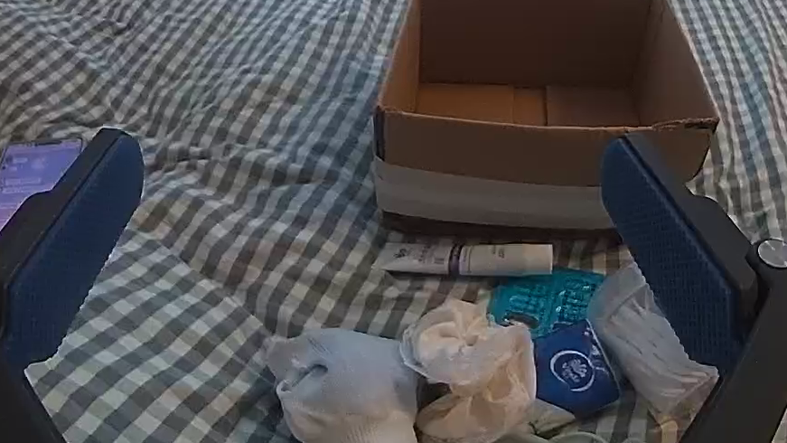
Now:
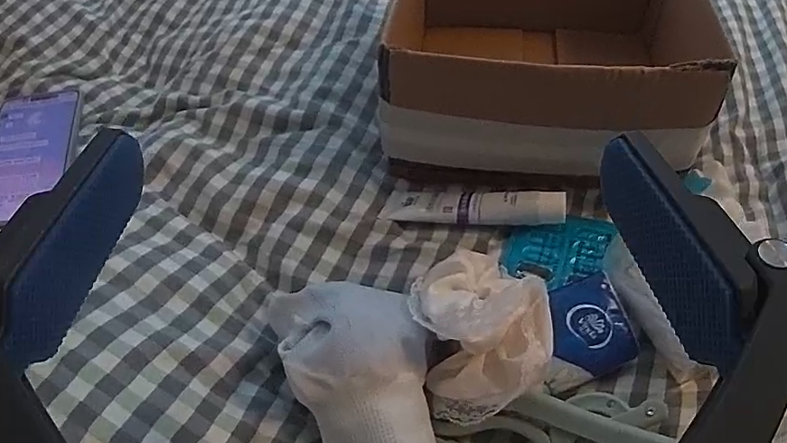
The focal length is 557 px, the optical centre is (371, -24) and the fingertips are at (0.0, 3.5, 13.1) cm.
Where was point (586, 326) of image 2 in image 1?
[569, 371]
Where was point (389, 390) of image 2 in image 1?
[382, 427]
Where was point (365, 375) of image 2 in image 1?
[359, 414]
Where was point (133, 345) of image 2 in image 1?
[139, 384]
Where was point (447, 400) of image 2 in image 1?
[436, 439]
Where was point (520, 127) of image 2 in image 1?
[509, 183]
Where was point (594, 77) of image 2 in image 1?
[581, 137]
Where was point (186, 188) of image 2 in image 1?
[187, 237]
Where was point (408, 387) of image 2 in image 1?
[400, 425]
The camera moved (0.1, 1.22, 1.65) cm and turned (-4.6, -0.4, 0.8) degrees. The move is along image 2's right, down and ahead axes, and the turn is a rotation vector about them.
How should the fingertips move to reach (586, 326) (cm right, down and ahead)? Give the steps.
In image 1: (569, 371)
Lens distortion: too large to triangulate
Depth by eye ≈ 21.3 cm
Right of the camera ≈ 10.3 cm
Down from the camera ≈ 16.7 cm
Offset = (right, down, depth) - fingertips = (10.3, 16.7, 21.3) - (0.0, 3.5, 13.1) = (10.3, 13.2, 8.2) cm
Would closing now pinch that exact spot? no
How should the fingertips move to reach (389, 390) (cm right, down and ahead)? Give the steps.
In image 1: (382, 427)
Lens distortion: too large to triangulate
Depth by eye ≈ 18.0 cm
Right of the camera ≈ 0.8 cm
Down from the camera ≈ 16.8 cm
Offset = (right, down, depth) - fingertips = (0.8, 16.8, 18.0) - (0.0, 3.5, 13.1) = (0.8, 13.3, 4.9) cm
Would closing now pinch that exact spot? no
